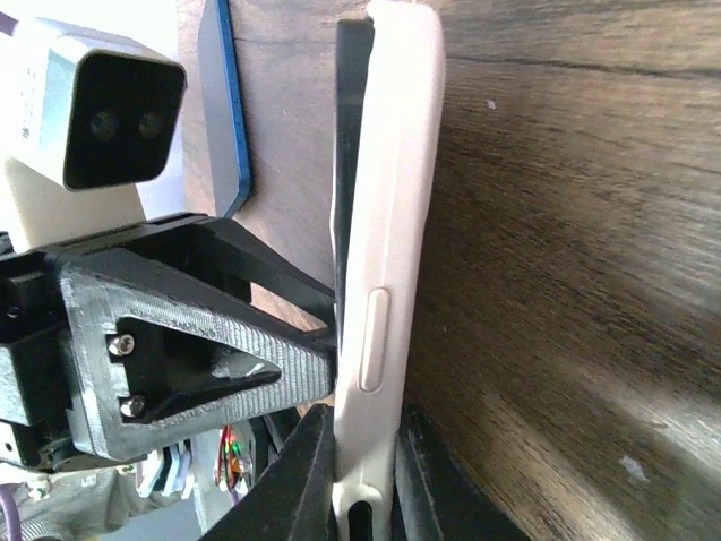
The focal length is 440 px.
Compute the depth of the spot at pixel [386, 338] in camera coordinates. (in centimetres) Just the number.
7.4
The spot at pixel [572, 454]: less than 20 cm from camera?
yes
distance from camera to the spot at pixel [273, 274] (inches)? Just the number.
6.3
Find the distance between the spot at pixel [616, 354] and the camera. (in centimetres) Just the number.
7.9
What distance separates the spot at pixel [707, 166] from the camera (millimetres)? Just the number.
64
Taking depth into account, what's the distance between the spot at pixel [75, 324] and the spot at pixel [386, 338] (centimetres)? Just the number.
10.2
